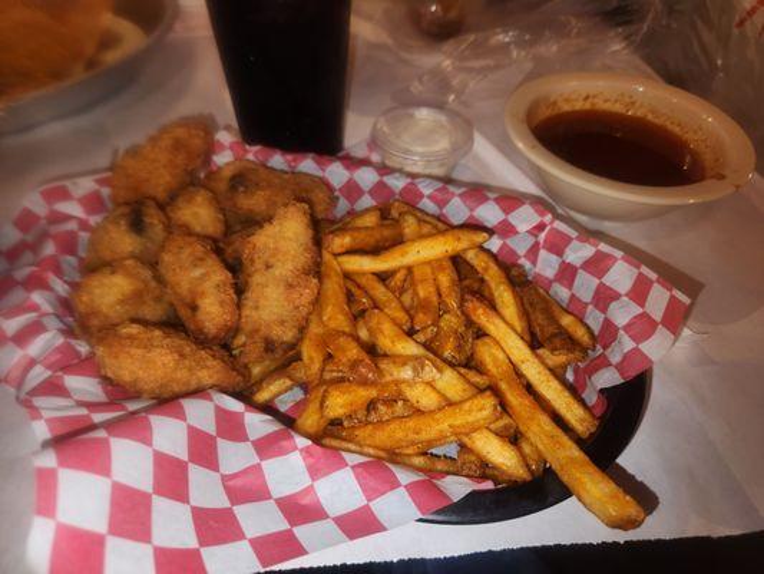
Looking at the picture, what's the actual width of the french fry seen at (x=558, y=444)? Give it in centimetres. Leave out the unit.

1

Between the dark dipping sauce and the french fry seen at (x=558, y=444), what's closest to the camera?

french fry

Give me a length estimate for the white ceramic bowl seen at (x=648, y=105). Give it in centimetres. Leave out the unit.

13

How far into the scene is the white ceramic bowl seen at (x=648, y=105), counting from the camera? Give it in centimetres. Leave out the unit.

44

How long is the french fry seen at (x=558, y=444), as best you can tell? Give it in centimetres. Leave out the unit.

9

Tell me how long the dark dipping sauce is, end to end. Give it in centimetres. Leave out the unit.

9

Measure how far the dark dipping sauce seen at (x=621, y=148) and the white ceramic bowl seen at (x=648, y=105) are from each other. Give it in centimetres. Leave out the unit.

3

